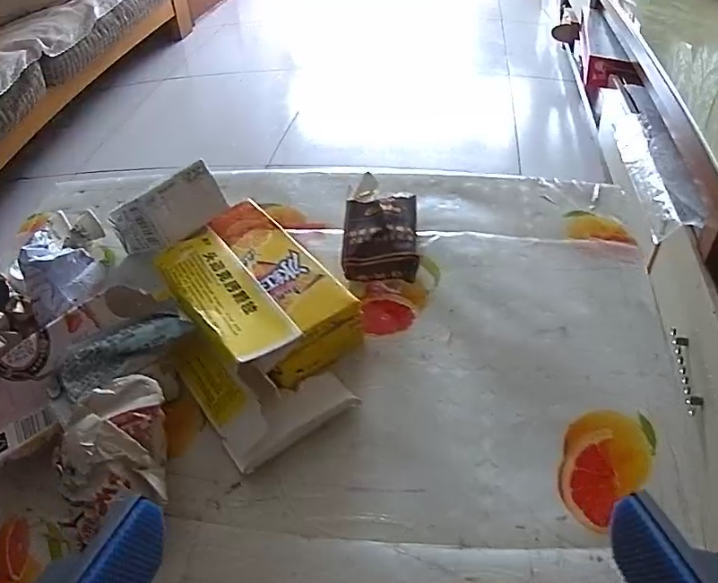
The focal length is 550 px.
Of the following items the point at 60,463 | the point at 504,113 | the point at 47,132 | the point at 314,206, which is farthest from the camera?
the point at 47,132

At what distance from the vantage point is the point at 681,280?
0.658 meters

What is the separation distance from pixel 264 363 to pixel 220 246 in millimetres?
93

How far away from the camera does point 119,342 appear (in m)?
0.282

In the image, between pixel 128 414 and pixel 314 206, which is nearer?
pixel 128 414

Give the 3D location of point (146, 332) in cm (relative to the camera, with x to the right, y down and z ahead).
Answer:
(-11.7, 2.1, 28.8)

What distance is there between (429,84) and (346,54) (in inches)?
15.50

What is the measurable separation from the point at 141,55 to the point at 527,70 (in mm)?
1539

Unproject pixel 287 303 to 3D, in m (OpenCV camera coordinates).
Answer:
(-0.039, 0.006, 0.303)

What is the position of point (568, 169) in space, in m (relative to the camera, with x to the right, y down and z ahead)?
(0.491, -0.297, 1.221)

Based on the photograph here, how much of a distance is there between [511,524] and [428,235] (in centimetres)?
21.4

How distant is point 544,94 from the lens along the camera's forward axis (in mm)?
1507

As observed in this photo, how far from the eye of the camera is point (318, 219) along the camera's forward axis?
1.359 ft

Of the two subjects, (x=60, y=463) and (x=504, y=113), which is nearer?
(x=60, y=463)

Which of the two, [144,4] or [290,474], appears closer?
[290,474]

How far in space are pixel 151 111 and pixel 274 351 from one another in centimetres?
160.7

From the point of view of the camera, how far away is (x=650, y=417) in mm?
269

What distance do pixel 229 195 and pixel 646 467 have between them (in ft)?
1.207

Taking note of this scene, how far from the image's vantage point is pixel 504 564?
0.225 m

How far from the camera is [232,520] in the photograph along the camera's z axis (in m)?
0.254

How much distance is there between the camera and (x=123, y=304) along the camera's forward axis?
0.999 ft

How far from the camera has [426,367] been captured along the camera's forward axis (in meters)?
0.310

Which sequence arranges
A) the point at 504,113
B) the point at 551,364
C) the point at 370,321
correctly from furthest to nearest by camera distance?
the point at 504,113 > the point at 370,321 > the point at 551,364
